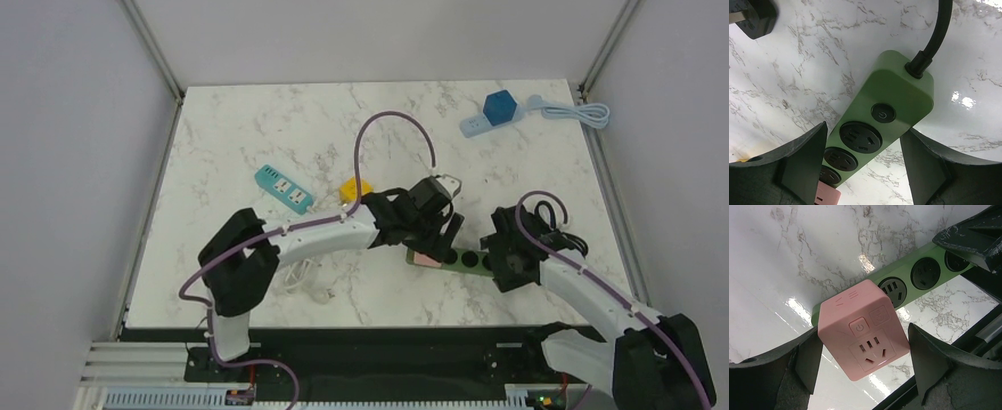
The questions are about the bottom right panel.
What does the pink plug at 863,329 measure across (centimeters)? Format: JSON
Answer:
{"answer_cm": 5.9}
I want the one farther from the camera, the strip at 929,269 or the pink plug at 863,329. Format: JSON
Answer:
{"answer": "strip"}
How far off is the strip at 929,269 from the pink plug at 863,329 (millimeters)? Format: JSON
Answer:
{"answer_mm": 114}
